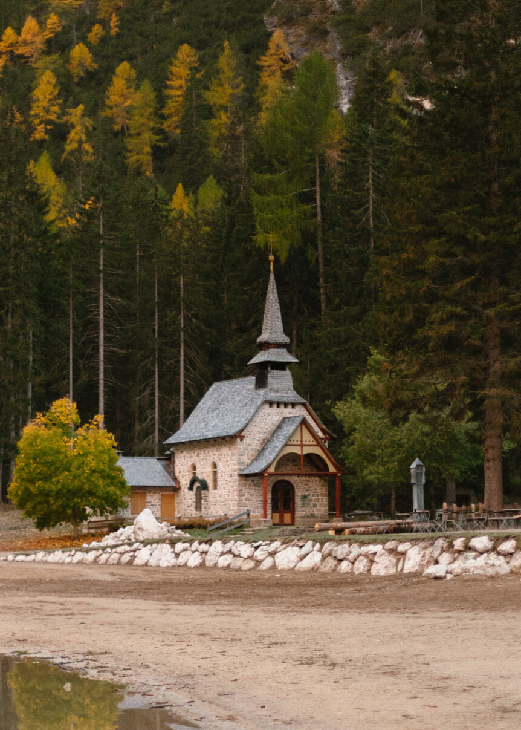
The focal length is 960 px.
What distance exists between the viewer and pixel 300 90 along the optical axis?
56.5 m

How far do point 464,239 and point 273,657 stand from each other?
21461 millimetres

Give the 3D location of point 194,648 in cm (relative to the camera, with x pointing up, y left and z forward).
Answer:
(-355, 82, 1181)

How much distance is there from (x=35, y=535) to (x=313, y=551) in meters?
21.9

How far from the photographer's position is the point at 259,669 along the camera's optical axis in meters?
10.0

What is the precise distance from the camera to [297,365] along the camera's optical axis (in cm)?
5535

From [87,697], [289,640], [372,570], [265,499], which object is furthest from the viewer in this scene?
[265,499]

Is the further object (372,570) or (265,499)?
(265,499)

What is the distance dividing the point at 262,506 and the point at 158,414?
1746 centimetres

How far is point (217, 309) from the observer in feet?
206

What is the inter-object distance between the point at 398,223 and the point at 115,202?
106 ft

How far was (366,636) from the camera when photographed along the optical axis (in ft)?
39.1

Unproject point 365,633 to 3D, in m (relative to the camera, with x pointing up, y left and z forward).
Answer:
(-3.47, -1.37, 12.20)

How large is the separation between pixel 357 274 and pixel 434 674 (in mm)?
44296

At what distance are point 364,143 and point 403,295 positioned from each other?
25809 millimetres

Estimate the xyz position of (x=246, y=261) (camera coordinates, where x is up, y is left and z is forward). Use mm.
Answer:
(6374, 842, 59579)

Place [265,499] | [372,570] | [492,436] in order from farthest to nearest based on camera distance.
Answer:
[265,499], [492,436], [372,570]

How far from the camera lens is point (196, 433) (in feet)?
149

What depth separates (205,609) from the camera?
630 inches

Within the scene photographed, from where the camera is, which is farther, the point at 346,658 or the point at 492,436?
the point at 492,436

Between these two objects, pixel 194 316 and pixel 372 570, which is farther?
pixel 194 316

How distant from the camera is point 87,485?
3696cm

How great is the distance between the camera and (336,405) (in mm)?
43572
